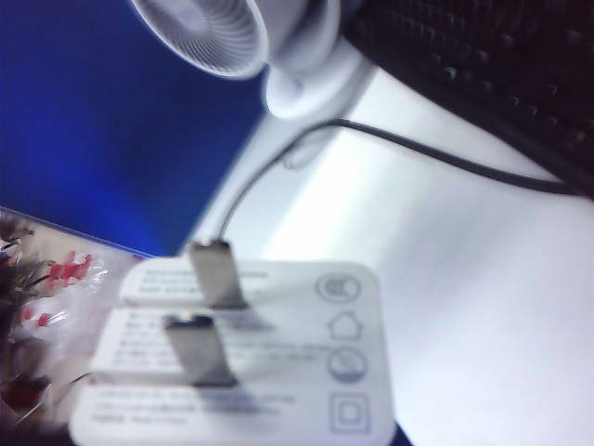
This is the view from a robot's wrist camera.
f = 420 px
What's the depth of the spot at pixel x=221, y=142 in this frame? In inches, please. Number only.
26.5

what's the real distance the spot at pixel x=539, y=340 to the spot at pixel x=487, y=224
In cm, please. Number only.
9.9

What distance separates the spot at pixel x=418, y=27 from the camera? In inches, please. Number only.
17.8

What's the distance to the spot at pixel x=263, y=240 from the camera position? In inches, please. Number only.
22.2

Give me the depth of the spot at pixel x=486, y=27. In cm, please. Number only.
39.8

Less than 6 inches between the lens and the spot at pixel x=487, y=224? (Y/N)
N

